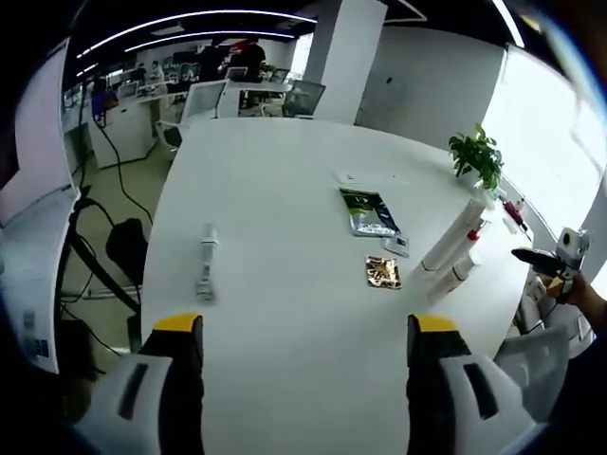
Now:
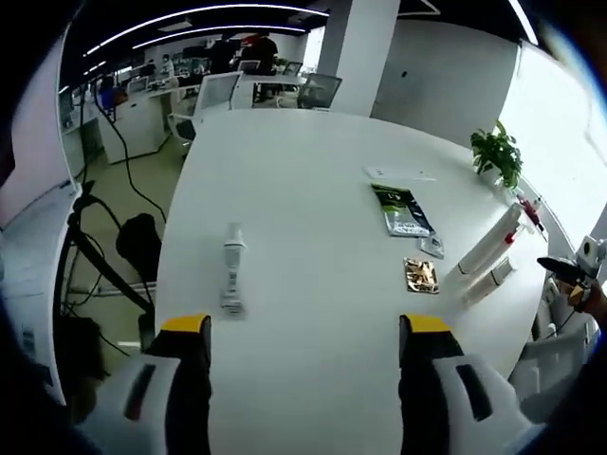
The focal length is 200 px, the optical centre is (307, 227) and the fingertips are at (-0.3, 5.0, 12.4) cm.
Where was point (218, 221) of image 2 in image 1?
[197, 222]
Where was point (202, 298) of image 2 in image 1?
[181, 291]
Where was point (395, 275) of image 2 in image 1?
[359, 273]
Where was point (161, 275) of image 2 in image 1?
[147, 270]
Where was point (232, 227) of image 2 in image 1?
[208, 227]
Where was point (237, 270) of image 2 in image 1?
[210, 263]
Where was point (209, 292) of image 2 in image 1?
[186, 284]
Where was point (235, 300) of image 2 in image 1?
[208, 287]
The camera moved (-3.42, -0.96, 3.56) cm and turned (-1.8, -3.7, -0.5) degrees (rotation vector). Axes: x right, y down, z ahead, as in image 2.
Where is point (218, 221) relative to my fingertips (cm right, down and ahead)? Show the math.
In image 1: (197, 222)
Lens distortion: too large to triangulate
Depth ≈ 30.4 cm
Right of the camera ≈ -14.5 cm
Down from the camera ≈ -1.0 cm
From the fingertips = (right, down, depth) - fingertips = (-14.5, -1.0, 30.4) - (-0.3, 5.0, 12.4) = (-14.2, -6.0, 18.0) cm
Would the fingertips close on that exact spot? no
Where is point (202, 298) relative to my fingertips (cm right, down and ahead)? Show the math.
In image 1: (181, 291)
Lens distortion: too large to triangulate
Depth ≈ 21.6 cm
Right of the camera ≈ -13.2 cm
Down from the camera ≈ 8.9 cm
From the fingertips = (right, down, depth) - fingertips = (-13.2, 8.9, 21.6) - (-0.3, 5.0, 12.4) = (-12.9, 3.9, 9.2) cm
Would the fingertips close on that exact spot? no
